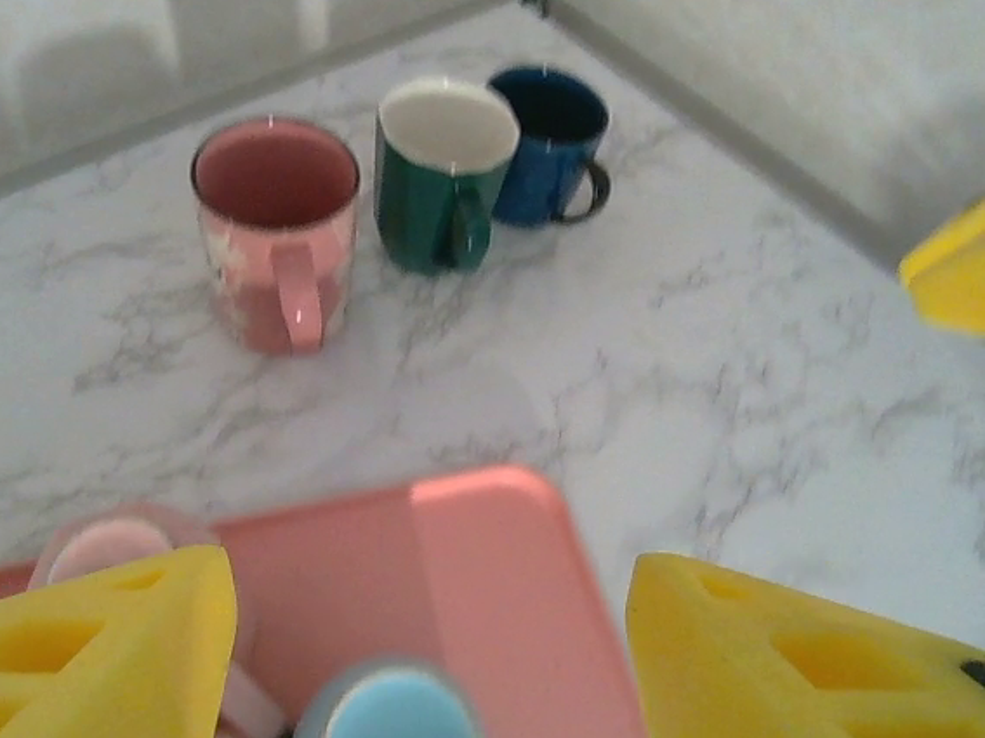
Say someone nudges the pale pink mug near 277,181 straight toward the middle of the picture. Would it slide right or left?
right
In a depth map coloured red for near and blue for far, would the light blue mug near 388,728 be redder than the pale pink mug near 277,181?
yes
With x growing to the right, is centre_x minus the handle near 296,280's x greater than zero?
yes
Consider two claims. First: the light blue mug near 388,728 is farther from the lens than the pale pink mug near 277,181. Second: the pale pink mug near 277,181 is farther from the lens than the light blue mug near 388,728. Which one is correct, the second claim or the first claim?
the second claim
Of the two upright gridlines in a rule-of-thirds overlay, which one, left or right, is closer to the pale pink mug near 277,181?
left
